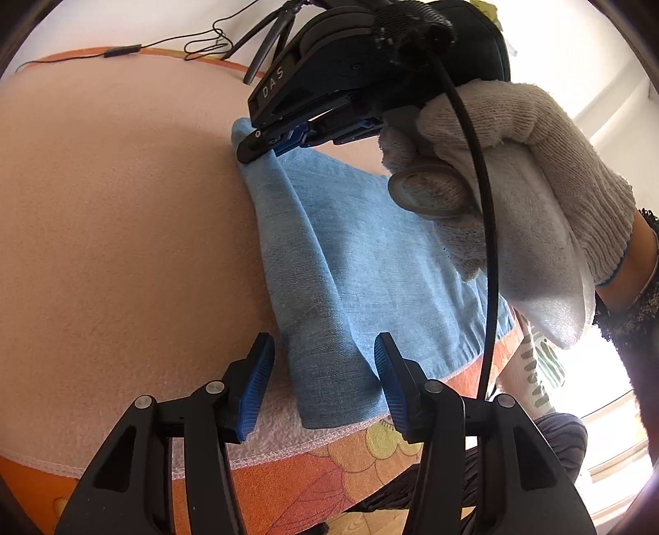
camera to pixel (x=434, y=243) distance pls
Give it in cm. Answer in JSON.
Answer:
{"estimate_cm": 30.0}
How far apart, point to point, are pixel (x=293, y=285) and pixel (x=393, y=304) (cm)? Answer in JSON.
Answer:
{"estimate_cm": 10.2}
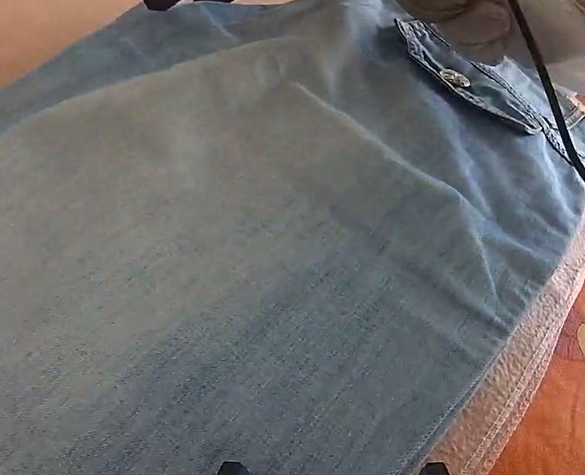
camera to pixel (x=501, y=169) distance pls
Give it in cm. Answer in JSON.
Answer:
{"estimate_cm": 22.1}
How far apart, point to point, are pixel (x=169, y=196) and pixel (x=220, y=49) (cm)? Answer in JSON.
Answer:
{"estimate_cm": 10.4}
